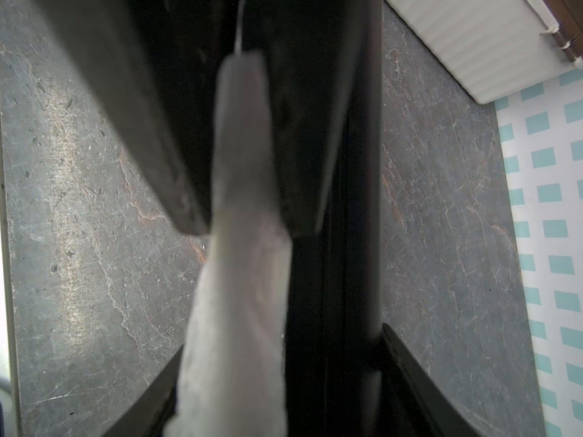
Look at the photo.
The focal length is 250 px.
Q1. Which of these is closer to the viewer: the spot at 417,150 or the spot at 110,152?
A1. the spot at 110,152

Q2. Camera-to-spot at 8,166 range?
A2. 8.0 in

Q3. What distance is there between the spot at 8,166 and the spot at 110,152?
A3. 3.0 in

